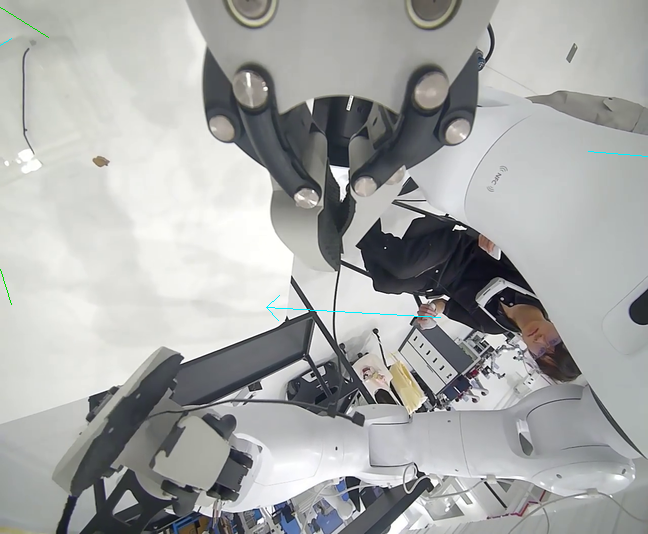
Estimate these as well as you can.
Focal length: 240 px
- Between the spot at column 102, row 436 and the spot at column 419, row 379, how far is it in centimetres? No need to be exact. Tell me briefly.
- Around 238 cm, point to point.
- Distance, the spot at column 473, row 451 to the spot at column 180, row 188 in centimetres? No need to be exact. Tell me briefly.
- Straight line: 52 cm.
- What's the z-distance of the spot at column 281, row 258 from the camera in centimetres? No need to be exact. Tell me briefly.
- 45 cm from the camera.
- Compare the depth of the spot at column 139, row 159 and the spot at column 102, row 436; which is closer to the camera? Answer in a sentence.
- The spot at column 102, row 436 sits closer.
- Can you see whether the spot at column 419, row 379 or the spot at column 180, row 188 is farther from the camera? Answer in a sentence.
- The spot at column 419, row 379, it's more distant.
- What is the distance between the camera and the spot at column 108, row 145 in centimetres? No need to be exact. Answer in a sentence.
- That's 24 cm.
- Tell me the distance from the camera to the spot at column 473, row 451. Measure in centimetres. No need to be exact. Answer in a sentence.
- The camera is 33 cm from the spot at column 473, row 451.
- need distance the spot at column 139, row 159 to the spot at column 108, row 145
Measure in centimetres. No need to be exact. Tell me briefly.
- roughly 3 cm
